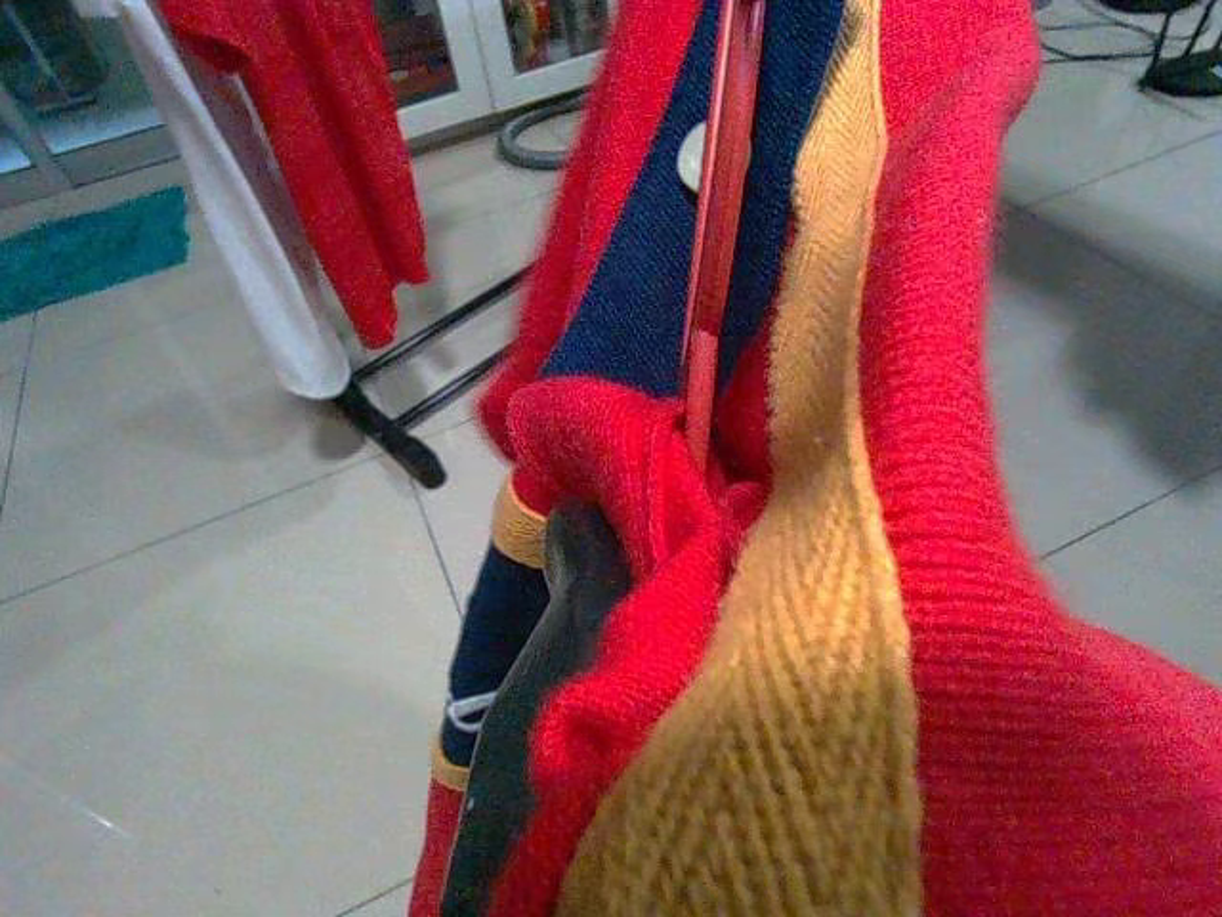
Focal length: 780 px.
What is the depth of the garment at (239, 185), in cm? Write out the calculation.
Actual span: about 7.9 cm
Edges: (198, 207), (271, 169)
Span in the image = sqrt((271 - 198)^2 + (207 - 169)^2) = 82 px
Depth = focal length * actual span / span in the image = 780 * 7.9 / 82 = 75.1 cm
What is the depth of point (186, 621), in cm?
91.0
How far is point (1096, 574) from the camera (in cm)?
79.8
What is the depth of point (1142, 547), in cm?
81.3
